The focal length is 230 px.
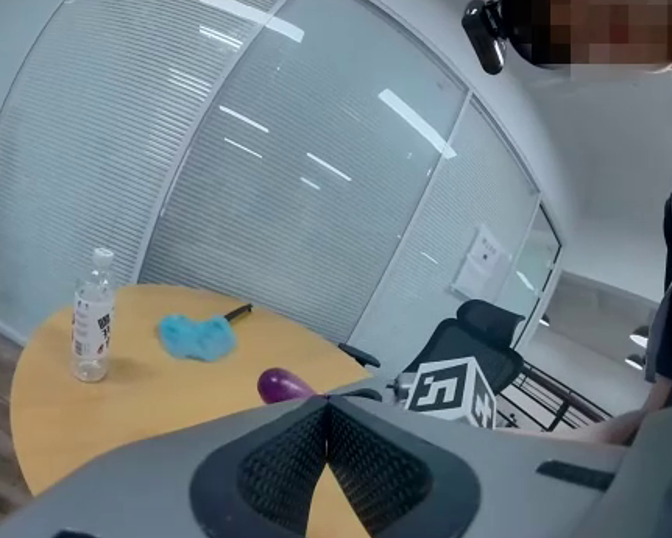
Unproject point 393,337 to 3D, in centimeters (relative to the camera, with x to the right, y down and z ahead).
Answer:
(36.0, 42.4, 140.1)

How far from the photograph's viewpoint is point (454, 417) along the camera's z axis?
14.6 cm

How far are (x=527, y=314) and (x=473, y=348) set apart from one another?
1851 mm

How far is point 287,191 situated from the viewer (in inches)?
38.55

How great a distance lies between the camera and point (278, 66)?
2.712 feet

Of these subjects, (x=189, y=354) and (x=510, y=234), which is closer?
(x=189, y=354)

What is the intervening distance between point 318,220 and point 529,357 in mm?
4562

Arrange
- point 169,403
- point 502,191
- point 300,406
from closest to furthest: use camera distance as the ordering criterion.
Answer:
point 300,406
point 169,403
point 502,191

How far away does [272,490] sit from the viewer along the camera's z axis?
0.063 meters

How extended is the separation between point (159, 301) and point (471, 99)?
194.6cm

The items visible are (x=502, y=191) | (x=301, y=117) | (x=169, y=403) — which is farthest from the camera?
(x=502, y=191)

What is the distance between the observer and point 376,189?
1126 millimetres

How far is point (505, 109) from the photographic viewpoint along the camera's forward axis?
1330 millimetres

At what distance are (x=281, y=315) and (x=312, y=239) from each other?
1.241 feet

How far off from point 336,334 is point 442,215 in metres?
0.917

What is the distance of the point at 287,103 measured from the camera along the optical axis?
886mm

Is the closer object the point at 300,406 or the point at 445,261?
the point at 300,406

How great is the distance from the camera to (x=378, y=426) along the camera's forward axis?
0.078 m

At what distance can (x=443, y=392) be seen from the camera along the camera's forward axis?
18.0cm

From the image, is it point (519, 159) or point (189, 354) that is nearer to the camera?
point (189, 354)

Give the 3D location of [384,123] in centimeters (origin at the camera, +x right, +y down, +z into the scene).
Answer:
(24.4, -71.9, 105.8)

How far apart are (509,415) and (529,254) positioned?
2400 millimetres

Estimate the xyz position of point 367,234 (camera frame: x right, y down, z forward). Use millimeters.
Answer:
(157, -172, 1167)
